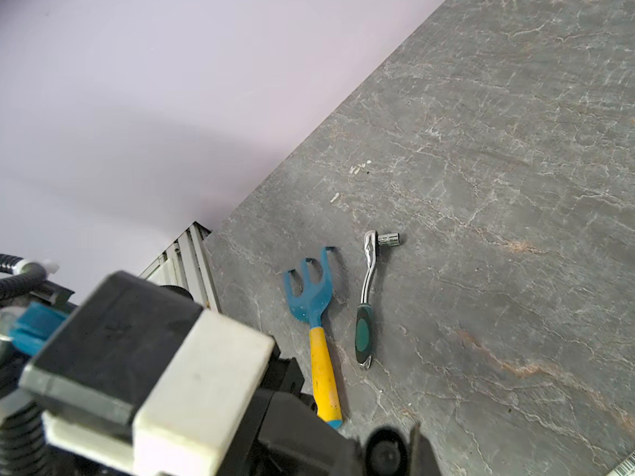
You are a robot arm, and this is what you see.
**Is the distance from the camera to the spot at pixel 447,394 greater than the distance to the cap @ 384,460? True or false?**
True

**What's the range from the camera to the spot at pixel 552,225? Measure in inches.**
~12.9 inches

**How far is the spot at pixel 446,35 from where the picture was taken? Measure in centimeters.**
~56.8 centimeters

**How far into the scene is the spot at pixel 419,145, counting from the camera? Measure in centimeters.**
~48.6 centimeters

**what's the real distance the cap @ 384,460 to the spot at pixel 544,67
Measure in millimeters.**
~498 millimeters

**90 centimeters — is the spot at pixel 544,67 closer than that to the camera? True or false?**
True

